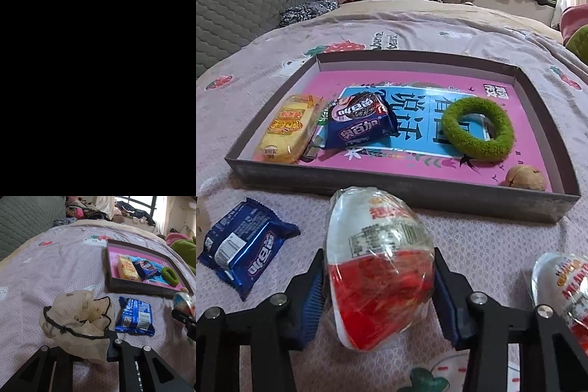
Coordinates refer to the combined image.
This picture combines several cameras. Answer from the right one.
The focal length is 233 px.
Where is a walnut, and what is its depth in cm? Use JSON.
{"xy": [525, 178], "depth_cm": 13.9}
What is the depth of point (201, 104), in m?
0.321
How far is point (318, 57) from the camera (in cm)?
29.9
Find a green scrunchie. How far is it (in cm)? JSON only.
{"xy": [480, 130], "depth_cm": 20.8}
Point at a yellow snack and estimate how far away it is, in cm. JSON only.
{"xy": [287, 130], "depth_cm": 19.1}
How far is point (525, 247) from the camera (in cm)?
13.8
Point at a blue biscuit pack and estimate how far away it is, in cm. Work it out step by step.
Position in the image: (361, 119)
Edge pixels: (327, 128), (392, 109)
Size in the image = √((392 − 327)² + (128 − 109)²) = 68 px
Physical size ≈ 5.9 cm
Depth = focal length × physical size / size in the image = 233 × 5.9 / 68 = 20.2 cm
